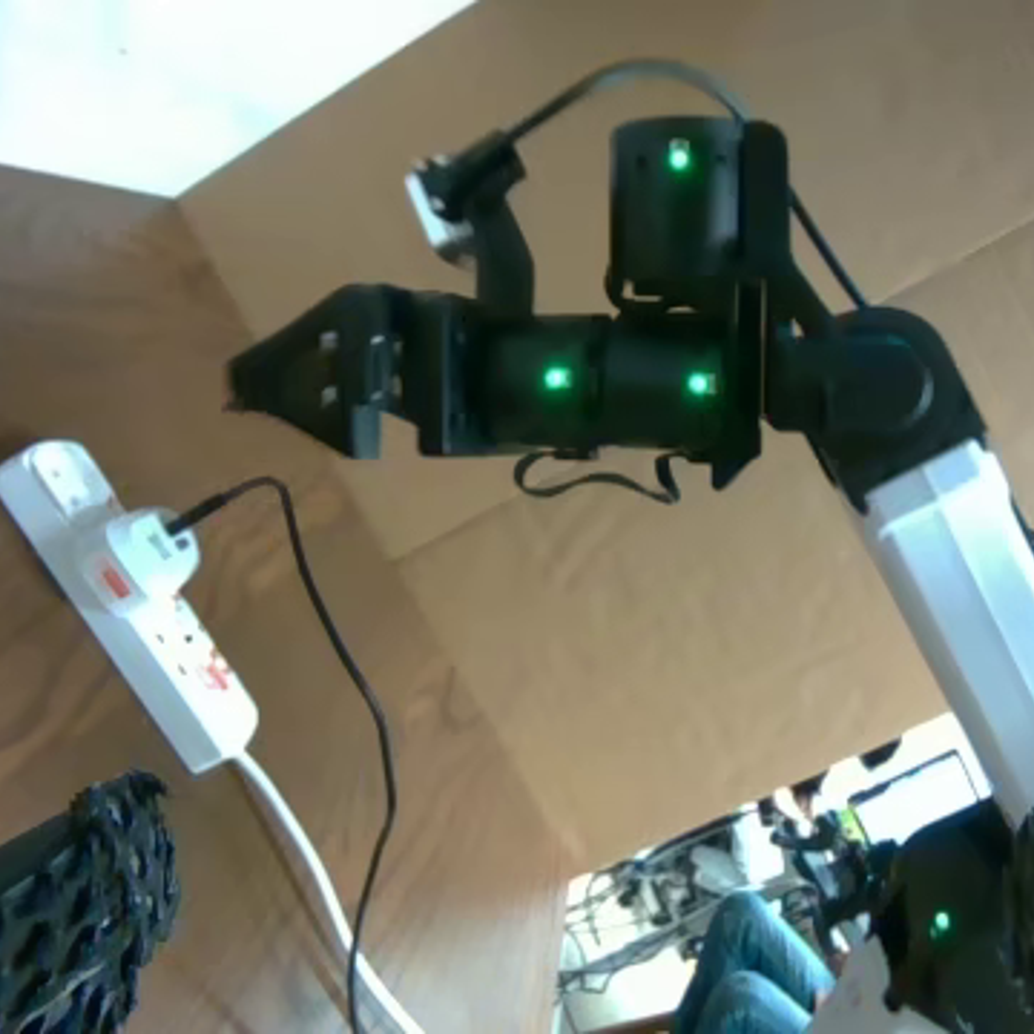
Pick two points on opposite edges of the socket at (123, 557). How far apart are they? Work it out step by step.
Actual span ≈ 20.3 cm
Endpoints: (45, 444), (248, 737)
Apparent span = √((248 − 45)² + (737 − 444)²) = 356 px
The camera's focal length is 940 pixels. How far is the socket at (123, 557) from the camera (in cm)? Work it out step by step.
Depth = focal length × actual span ÷ apparent span = 940 × 20.3 ÷ 356 = 53.6 cm
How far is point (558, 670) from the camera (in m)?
0.97
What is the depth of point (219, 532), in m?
0.69
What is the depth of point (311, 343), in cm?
37.2
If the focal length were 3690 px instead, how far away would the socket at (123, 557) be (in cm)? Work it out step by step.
Depth = focal length × actual span ÷ apparent span = 3690 × 20.3 ÷ 356 = 210.4 cm
